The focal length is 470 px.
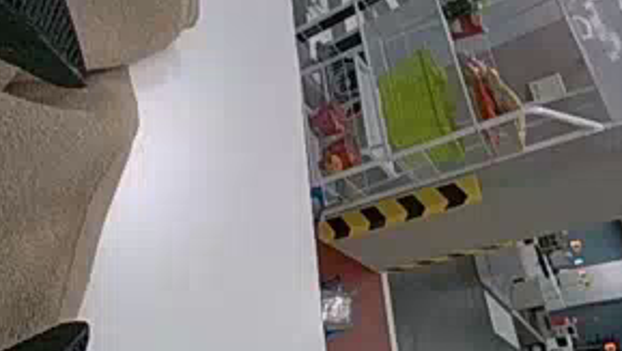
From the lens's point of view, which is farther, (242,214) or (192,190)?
(242,214)

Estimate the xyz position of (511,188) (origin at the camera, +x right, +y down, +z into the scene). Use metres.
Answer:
(0.858, 0.059, 2.089)

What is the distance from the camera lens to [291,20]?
67.1 centimetres

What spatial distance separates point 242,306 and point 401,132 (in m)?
1.270

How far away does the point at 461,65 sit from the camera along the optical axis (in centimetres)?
154.6

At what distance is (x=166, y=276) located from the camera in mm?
310

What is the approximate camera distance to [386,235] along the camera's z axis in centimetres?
246.3

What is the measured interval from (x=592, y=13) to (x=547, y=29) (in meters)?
0.604

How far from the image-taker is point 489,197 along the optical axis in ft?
7.041

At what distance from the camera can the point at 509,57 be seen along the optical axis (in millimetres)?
2249

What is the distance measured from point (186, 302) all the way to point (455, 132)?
4.073 ft

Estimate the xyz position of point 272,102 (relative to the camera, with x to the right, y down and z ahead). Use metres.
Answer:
(-0.045, -0.083, 0.535)

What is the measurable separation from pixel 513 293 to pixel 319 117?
6.669 metres

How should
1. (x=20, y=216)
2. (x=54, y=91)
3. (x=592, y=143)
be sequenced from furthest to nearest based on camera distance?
(x=592, y=143) > (x=54, y=91) > (x=20, y=216)

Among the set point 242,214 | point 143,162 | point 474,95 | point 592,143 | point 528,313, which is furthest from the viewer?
point 528,313

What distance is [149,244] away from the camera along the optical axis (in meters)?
0.307

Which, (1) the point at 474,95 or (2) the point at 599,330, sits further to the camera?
(2) the point at 599,330

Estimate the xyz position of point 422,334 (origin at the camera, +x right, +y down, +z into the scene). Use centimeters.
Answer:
(82.1, 118.3, 346.6)

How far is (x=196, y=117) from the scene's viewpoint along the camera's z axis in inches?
15.77

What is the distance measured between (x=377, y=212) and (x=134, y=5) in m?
2.034

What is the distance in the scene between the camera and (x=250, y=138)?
47.0cm

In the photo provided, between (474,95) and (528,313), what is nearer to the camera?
(474,95)

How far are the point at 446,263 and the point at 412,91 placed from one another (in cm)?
364.1
